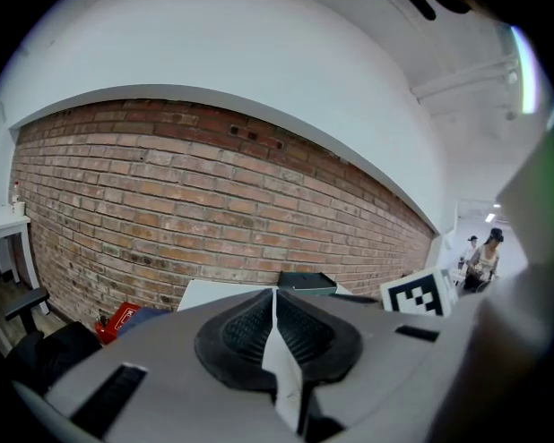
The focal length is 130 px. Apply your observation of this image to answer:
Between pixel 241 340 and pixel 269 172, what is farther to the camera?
pixel 269 172

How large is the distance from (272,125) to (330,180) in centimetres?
38.1

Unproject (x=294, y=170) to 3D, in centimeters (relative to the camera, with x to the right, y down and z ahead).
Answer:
(7.9, -23.0, 58.4)

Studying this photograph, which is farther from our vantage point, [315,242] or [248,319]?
[315,242]

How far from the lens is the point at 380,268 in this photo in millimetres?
953

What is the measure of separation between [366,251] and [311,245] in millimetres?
488

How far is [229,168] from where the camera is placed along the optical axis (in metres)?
0.495

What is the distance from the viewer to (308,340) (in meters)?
0.066

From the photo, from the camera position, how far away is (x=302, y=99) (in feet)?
1.320

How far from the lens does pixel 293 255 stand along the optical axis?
637 mm

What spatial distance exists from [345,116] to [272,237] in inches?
24.93

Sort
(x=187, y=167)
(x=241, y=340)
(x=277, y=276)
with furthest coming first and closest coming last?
(x=277, y=276) > (x=187, y=167) > (x=241, y=340)

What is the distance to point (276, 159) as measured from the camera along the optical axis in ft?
1.806

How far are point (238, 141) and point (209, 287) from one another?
0.602 m

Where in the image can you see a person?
(486,258)

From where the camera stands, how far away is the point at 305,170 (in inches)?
23.69

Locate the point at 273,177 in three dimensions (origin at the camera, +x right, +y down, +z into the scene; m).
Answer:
(-0.013, -0.186, 0.557)

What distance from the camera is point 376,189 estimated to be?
2.606 feet
